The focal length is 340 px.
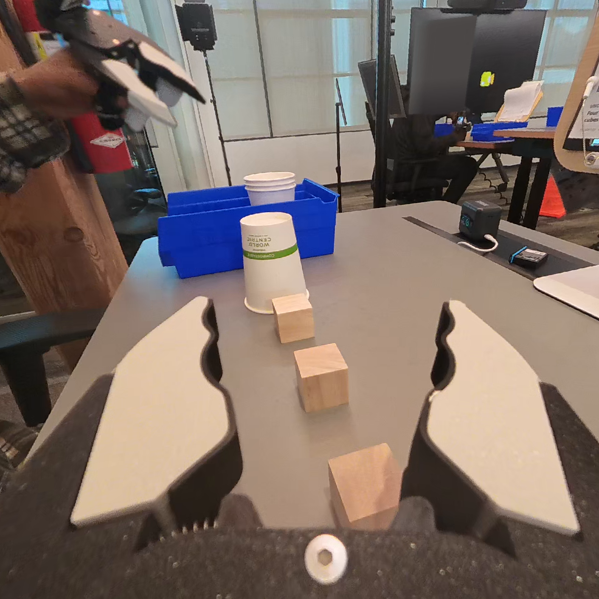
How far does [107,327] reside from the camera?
17.91 inches

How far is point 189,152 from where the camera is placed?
4.669 m

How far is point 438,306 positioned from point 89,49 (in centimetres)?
50.4

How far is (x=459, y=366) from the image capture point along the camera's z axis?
0.284 ft

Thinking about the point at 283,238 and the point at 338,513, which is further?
the point at 283,238

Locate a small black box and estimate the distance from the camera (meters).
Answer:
[530,256], 0.508 meters

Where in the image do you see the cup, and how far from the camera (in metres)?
[273,277], 0.431 metres

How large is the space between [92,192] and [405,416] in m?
0.894

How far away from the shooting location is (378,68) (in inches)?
50.97

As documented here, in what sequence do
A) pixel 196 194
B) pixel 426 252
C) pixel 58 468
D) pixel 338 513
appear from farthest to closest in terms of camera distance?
pixel 196 194
pixel 426 252
pixel 338 513
pixel 58 468

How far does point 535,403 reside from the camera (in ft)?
0.243

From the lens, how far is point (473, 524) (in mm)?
58

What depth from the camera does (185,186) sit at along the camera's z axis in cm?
475.5

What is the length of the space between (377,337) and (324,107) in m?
5.453

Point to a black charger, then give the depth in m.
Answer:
(479,219), 0.596 m

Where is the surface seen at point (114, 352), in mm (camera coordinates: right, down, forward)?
(-205, 62, 401)

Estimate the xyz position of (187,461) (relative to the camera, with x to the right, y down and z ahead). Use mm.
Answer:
(-21, 32, 66)

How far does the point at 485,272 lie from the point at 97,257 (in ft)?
2.657

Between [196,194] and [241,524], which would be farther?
[196,194]

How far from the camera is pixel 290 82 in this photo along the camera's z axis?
15.971 feet
